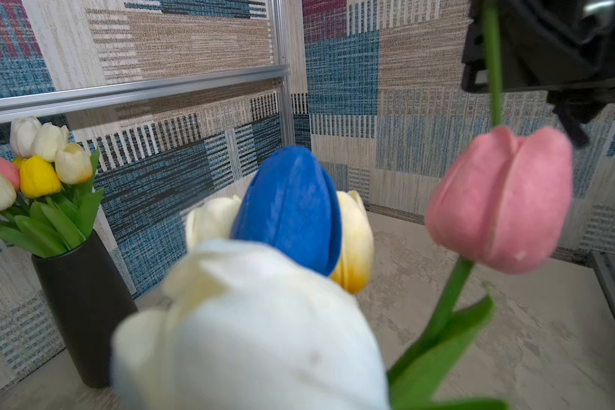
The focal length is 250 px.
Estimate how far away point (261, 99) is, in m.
0.77
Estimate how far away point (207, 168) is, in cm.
66.2
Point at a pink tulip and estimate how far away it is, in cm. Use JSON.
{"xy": [522, 182], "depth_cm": 7.3}
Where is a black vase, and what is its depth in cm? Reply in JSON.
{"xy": [87, 295], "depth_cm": 33.5}
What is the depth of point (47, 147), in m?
0.29
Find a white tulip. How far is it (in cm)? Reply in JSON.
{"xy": [25, 127], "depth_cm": 29.3}
